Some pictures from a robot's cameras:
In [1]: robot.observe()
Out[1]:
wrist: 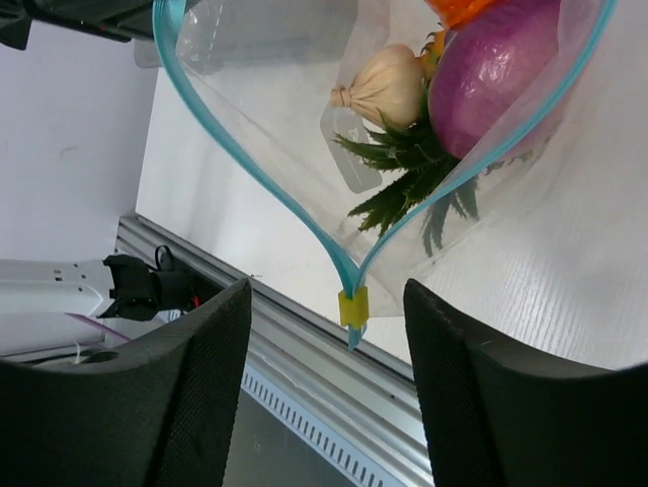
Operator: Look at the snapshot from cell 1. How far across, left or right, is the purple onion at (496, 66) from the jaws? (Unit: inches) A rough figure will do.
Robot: Right by 3 inches.
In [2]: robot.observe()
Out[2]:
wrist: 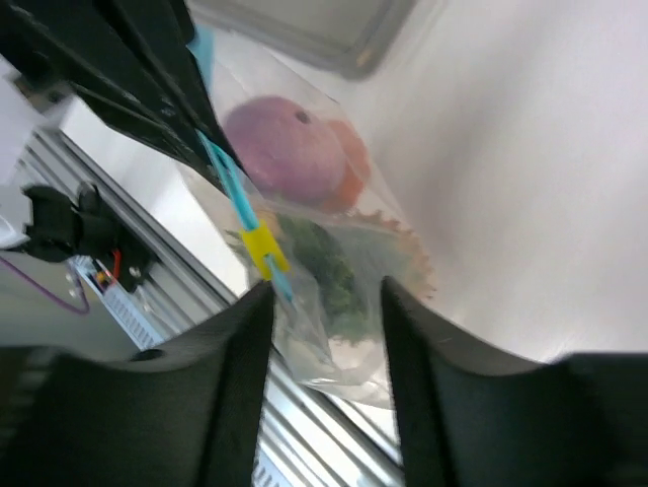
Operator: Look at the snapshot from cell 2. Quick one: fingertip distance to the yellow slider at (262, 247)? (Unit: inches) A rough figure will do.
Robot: 1 inch.
